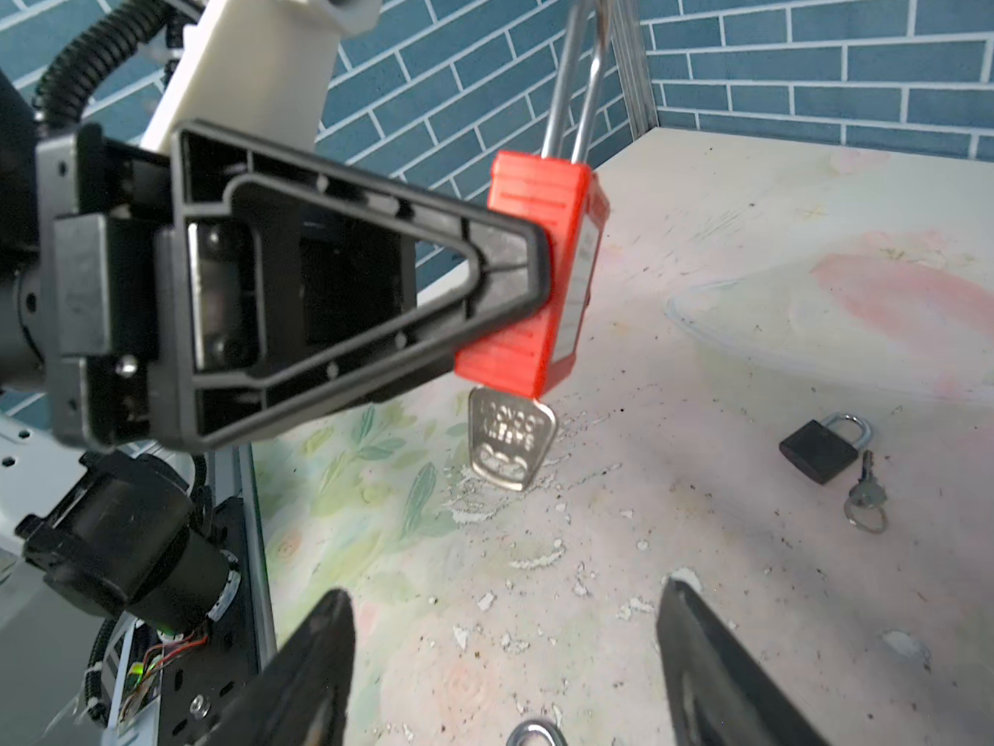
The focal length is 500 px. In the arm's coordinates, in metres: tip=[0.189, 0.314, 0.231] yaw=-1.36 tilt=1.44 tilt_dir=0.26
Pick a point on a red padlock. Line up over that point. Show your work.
Red padlock: at (566, 245)
Spot straight below the gripper: below the image
Offset right in the image ≈ 0.033 m
Offset up in the image ≈ 0.041 m
Image right, in the arm's axes = (cos(yaw), sin(yaw)) = (cos(-1.36), sin(-1.36)) = (0.209, -0.978)
Image up, in the arm's axes = (-sin(yaw), cos(yaw)) = (0.978, 0.209)
Move = offset right * image right + offset up * image up = 0.033 * (0.209, -0.978) + 0.041 * (0.978, 0.209) = (0.047, -0.024) m
Target = tip + move = (0.189, 0.314) + (0.047, -0.024) = (0.236, 0.290) m
Length of the move = sqrt(0.047^2 + (-0.024)^2) = 0.053 m
Already lined up (within 0.02 m)? 0.053 >= 0.02, so no
